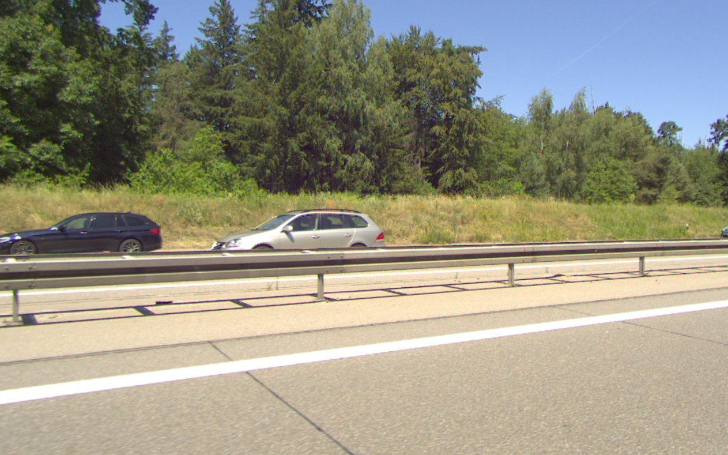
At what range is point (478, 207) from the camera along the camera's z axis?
37728 millimetres

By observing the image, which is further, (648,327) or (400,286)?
(400,286)

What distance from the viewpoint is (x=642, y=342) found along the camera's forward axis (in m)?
6.17

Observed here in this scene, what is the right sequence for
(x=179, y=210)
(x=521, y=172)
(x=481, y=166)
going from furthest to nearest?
(x=481, y=166) → (x=521, y=172) → (x=179, y=210)

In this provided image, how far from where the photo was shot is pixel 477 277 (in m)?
10.9

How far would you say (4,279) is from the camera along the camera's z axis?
6233mm

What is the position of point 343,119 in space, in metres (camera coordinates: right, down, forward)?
(-1.80, -9.47, 51.21)

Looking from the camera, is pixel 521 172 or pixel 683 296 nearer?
pixel 683 296

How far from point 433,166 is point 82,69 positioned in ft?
133

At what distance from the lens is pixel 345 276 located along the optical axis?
11117 mm

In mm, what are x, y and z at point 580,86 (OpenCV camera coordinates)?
(24074, -15021, 62627)

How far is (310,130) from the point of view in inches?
2022

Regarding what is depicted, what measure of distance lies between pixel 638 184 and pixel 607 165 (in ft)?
27.5

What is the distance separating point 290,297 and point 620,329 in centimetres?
436

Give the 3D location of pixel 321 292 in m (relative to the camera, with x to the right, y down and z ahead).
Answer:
(-0.66, 0.96, 8.76)

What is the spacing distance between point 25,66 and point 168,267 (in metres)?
32.2

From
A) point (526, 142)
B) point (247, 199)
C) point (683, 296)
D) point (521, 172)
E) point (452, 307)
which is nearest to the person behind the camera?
point (452, 307)

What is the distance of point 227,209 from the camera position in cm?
2926

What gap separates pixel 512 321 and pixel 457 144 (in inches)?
2130

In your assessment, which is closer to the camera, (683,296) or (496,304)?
(496,304)

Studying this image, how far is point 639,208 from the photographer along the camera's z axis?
4724 cm

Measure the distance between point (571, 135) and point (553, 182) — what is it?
5252mm

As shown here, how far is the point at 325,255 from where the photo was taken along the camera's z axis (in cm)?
839
